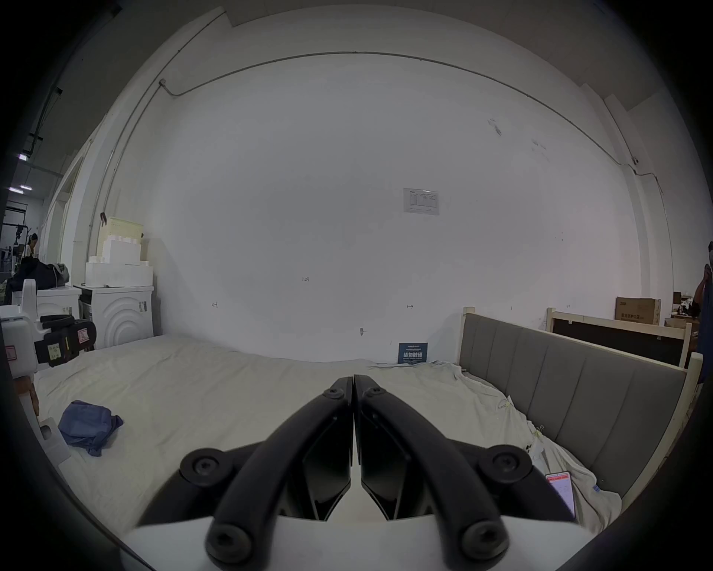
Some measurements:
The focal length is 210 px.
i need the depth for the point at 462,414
56.2cm

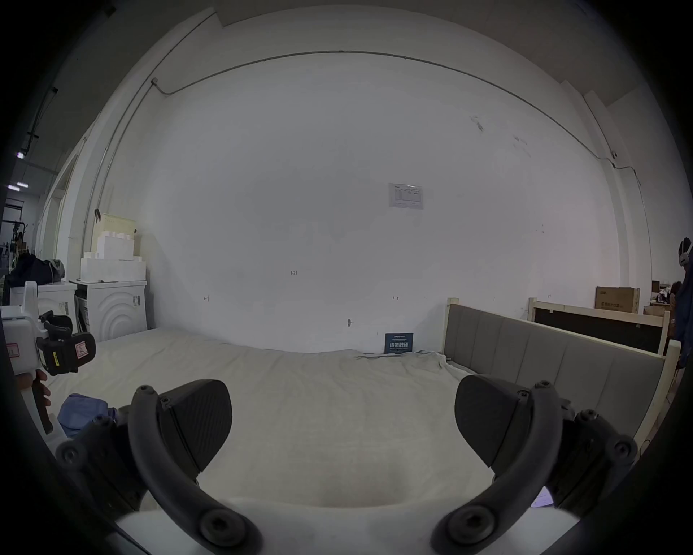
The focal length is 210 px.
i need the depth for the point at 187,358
76.3cm

